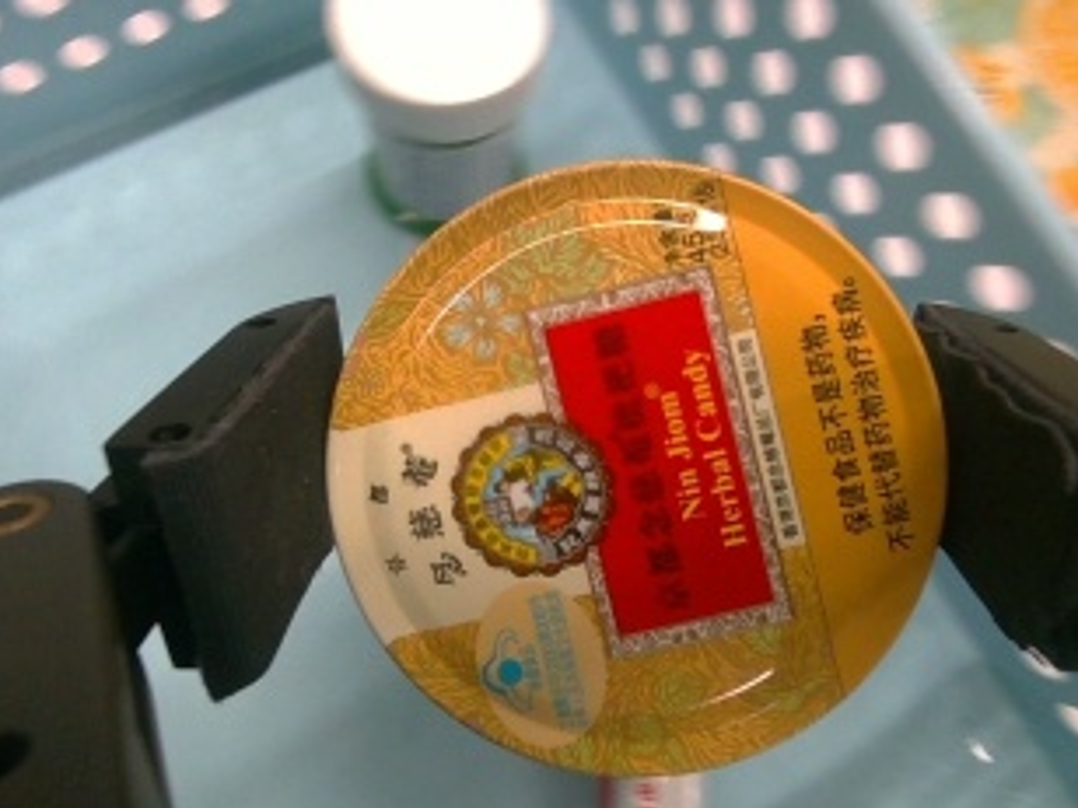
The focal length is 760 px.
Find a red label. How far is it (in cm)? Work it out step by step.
Pixel: (635, 358)
Edge pixels: (623, 310), (696, 620)
Span in pixels = √((696 - 623)² + (620 - 310)²) = 318 px
Physical span ≈ 3.3 cm
Distance = focal length · physical span / span in pixels = 760 · 3.3 / 318 = 7.9 cm
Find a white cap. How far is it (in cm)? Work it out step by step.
Pixel: (439, 57)
Edge pixels: (348, 71), (533, 71)
Span in pixels = 533 - 348 = 185 px
Physical span ≈ 3.4 cm
Distance = focal length · physical span / span in pixels = 760 · 3.4 / 185 = 14.0 cm
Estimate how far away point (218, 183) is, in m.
0.19
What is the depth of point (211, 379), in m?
0.08
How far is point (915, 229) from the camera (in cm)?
13.9
